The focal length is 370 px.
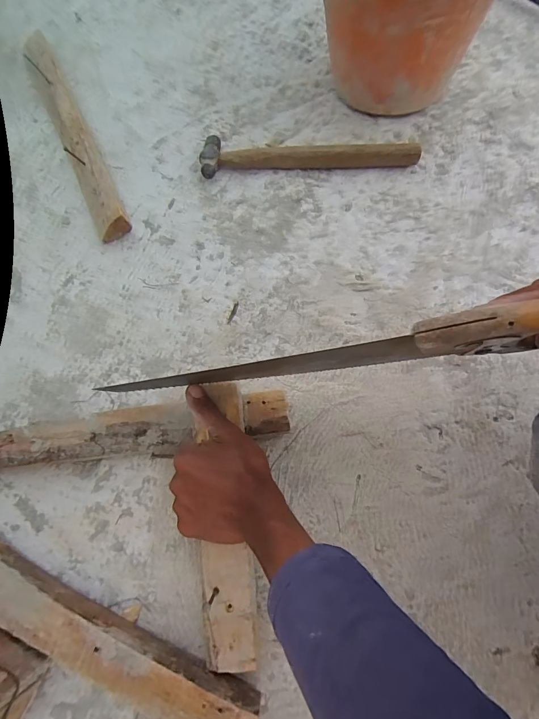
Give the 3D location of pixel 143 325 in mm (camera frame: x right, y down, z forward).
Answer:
(-173, -47, 507)

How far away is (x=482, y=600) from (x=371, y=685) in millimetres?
308

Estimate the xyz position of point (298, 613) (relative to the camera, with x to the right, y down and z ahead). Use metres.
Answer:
(0.017, 0.152, 0.222)

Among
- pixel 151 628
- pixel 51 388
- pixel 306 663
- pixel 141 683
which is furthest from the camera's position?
pixel 51 388

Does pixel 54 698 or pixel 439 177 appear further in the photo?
pixel 439 177

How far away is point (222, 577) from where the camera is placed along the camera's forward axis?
1.204 feet

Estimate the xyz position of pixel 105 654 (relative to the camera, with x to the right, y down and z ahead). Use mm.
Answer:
(-157, 281, 352)

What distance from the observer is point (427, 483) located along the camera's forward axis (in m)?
0.43

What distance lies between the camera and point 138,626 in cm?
38.5

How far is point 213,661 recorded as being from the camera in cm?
35.4

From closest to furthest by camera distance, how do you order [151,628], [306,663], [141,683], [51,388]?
[306,663] < [141,683] < [151,628] < [51,388]

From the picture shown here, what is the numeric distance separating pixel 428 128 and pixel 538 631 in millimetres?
699

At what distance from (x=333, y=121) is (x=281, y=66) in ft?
0.54

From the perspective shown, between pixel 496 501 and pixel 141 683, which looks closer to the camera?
pixel 141 683

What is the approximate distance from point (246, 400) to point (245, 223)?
11.04 inches

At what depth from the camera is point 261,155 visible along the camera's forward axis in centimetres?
56.6

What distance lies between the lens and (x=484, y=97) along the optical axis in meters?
0.62

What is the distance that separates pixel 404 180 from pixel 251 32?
1.391ft

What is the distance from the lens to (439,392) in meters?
0.47

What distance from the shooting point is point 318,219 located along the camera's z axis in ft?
1.83

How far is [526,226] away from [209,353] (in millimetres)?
497

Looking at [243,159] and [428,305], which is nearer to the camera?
[428,305]

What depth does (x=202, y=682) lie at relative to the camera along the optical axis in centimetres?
34.6
